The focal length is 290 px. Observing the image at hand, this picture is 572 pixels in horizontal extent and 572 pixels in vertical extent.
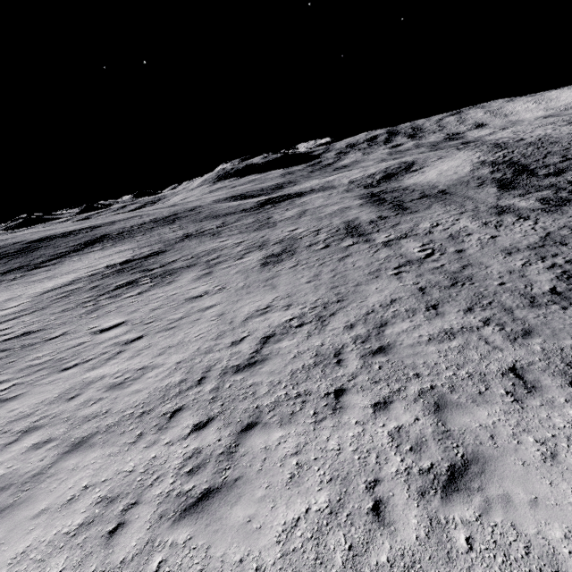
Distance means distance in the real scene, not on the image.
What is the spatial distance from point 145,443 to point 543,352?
9.82 m

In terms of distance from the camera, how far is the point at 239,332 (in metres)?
11.3

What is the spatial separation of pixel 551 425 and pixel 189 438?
7058mm

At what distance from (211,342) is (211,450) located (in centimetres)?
538

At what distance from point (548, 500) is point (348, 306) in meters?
8.30

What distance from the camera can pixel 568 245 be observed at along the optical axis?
46.9 ft

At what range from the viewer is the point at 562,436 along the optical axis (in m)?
4.89

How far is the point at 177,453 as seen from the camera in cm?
592

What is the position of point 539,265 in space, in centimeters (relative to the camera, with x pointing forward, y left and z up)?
(1257, -1114, 88)

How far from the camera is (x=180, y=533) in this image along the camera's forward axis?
4.33m

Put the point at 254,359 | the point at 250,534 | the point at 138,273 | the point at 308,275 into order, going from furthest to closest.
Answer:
the point at 138,273
the point at 308,275
the point at 254,359
the point at 250,534

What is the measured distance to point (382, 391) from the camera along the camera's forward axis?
6.76 m

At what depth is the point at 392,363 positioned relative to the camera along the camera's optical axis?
7.74 metres

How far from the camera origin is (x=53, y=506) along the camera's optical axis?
5.19m

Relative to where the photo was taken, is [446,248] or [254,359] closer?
[254,359]

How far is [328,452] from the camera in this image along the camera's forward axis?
17.5 feet

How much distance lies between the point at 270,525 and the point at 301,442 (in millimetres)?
1599

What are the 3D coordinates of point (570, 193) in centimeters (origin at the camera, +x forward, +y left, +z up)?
(2441, -2429, 789)

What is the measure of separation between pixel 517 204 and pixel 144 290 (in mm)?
30235

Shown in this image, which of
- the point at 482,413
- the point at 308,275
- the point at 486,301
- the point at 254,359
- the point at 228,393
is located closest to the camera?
the point at 482,413

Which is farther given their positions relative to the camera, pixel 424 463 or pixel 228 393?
pixel 228 393

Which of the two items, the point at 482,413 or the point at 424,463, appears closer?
the point at 424,463

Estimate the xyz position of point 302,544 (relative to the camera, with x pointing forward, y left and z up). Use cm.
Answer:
(391, -23, -354)
